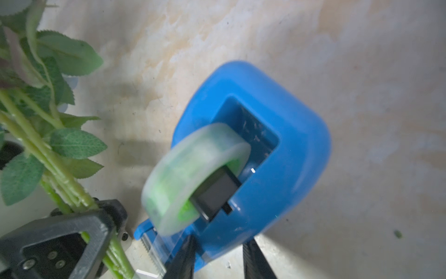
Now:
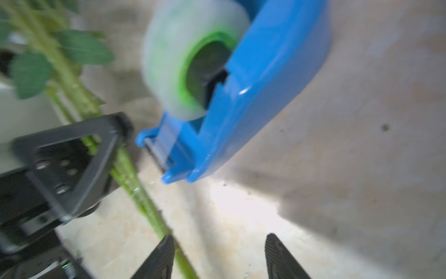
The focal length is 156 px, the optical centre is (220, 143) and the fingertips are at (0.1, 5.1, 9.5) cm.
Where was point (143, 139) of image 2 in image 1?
[141, 234]
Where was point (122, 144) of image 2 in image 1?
[115, 233]
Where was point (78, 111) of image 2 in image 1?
[69, 202]
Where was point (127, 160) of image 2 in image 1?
[118, 251]
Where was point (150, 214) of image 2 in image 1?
out of view
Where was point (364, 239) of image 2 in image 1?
out of view
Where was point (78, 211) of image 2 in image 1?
out of view
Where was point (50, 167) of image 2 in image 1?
[35, 266]
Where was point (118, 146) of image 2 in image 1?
[110, 239]
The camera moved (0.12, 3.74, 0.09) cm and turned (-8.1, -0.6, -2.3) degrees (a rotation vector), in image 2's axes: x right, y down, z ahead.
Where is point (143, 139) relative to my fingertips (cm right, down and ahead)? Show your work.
Match in image 1: (141, 234)
Lens distortion: small, but non-square pixels can throw off triangulation
Depth: about 9.9 cm
Right of the camera = (x - centre x) * depth / focal length = (143 - 220) * 9.9 / 156 = -4.9 cm
Down from the camera = (y - centre y) * depth / focal length = (139 - 143) * 9.9 / 156 = -0.3 cm
From the fingertips = (right, down, depth) - fingertips = (-4.9, -0.3, 9.9) - (0.1, 5.1, 9.5) = (-5.0, -5.4, 0.4) cm
Would the fingertips close on that exact spot? no
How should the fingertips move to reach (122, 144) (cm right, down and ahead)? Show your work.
Match in image 1: (115, 233)
Lens distortion: small, but non-square pixels can throw off triangulation
Depth: about 11.4 cm
Right of the camera = (x - centre x) * depth / focal length = (122 - 220) * 11.4 / 156 = -7.2 cm
Down from the camera = (y - centre y) * depth / focal length = (144 - 143) * 11.4 / 156 = 0.1 cm
From the fingertips = (right, down, depth) - fingertips = (-7.2, 0.1, 11.4) - (0.1, 5.1, 9.5) = (-7.3, -5.0, 1.9) cm
Would the fingertips close on that exact spot? no
